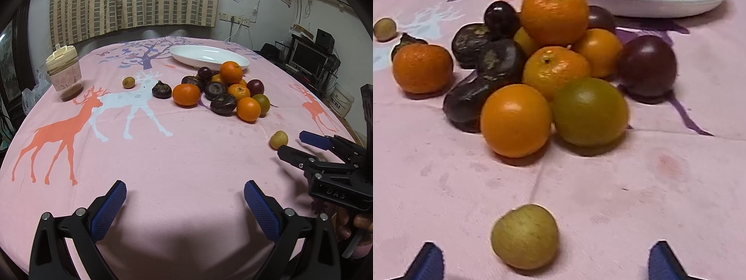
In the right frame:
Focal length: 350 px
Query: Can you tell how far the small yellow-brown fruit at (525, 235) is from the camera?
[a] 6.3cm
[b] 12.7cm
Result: b
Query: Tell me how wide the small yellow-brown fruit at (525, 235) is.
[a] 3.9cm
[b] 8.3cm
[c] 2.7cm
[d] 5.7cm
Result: c
